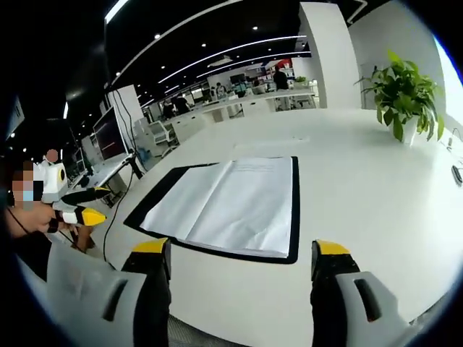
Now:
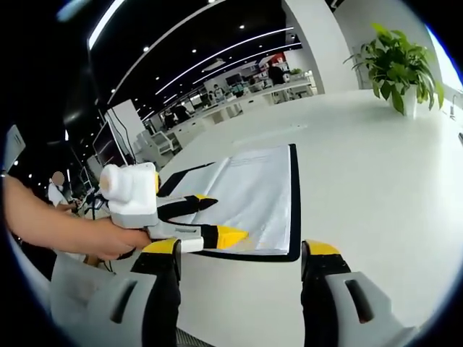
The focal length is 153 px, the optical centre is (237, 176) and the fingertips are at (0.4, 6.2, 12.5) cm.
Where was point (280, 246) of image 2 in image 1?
[281, 249]
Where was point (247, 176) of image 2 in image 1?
[251, 183]
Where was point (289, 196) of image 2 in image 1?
[290, 205]
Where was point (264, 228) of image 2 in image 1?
[266, 232]
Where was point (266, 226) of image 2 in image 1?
[268, 231]
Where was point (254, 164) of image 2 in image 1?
[258, 172]
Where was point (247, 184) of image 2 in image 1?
[250, 190]
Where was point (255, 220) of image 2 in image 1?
[258, 224]
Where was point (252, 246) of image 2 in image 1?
[254, 247]
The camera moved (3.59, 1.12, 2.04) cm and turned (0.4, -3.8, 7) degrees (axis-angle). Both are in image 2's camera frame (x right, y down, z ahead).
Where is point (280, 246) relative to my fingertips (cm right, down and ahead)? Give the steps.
In image 1: (281, 249)
Lens distortion: too large to triangulate
Estimated depth ≈ 17.4 cm
Right of the camera ≈ 5.4 cm
Down from the camera ≈ 8.8 cm
Offset = (right, down, depth) − fingertips = (5.4, 8.8, 17.4) − (0.4, 6.2, 12.5) = (5.0, 2.6, 4.9) cm
Would the fingertips close on that exact spot? no
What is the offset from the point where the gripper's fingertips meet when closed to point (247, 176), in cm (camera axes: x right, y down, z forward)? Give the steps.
In image 1: (251, 183)
Lens distortion: small
With the camera's turn undone = (251, 183) rotated by (-0.4, 3.8, -7) degrees = (262, 182)
Disparity in x = 262 − 247 = 15 px
Pixels from centre = 262 − 237 = 25 px
Depth = (focal length × move right − pixels from centre × move ahead) ÷ disparity = (153 × 3.59 − 25 × 2.04) ÷ 15 = (549.27 − 51) ÷ 15 = 498.27 ÷ 15 = 33.2 cm
Right of the camera ≈ 2.0 cm
Down from the camera ≈ 0.0 cm
Offset = (right, down, depth) − fingertips = (2.0, 0.0, 33.2) − (0.4, 6.2, 12.5) = (1.6, -6.2, 20.7) cm
Would the fingertips close on that exact spot? no
